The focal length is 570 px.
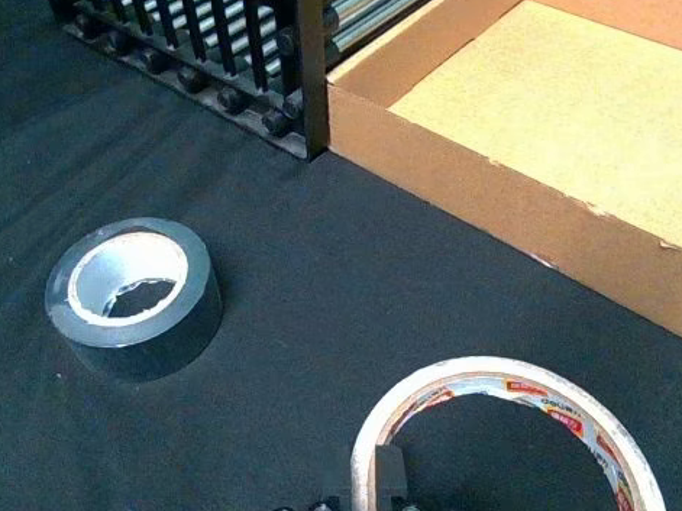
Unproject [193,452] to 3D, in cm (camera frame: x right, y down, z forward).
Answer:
(-4.9, 6.5, 18.5)

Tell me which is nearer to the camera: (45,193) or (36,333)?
(36,333)

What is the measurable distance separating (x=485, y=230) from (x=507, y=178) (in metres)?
0.032

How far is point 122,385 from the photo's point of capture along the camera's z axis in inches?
7.94

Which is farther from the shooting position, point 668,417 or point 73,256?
point 73,256

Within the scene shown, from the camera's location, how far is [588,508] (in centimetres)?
16.9

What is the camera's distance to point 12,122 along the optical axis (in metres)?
0.308

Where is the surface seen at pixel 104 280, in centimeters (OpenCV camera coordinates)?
(-9.1, 1.0, 21.8)

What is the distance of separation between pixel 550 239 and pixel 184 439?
0.154 meters

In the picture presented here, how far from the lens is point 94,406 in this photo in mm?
197

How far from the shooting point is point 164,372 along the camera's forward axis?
20.2 centimetres

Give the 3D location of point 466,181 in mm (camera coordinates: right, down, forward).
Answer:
(51, -30, 232)

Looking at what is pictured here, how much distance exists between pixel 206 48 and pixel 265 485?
236 millimetres

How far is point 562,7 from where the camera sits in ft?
1.214

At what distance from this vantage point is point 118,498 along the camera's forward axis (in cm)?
17.6

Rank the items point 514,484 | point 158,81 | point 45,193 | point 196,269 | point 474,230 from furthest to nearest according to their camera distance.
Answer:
point 158,81, point 45,193, point 474,230, point 196,269, point 514,484

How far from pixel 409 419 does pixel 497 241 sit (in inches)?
3.51

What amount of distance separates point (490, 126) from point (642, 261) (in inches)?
4.67

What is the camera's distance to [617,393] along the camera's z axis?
0.193m

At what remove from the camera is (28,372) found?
0.207 m

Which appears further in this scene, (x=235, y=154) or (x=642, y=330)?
(x=235, y=154)

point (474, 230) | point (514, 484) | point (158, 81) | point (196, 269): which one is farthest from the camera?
point (158, 81)

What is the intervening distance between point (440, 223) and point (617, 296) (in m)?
0.076
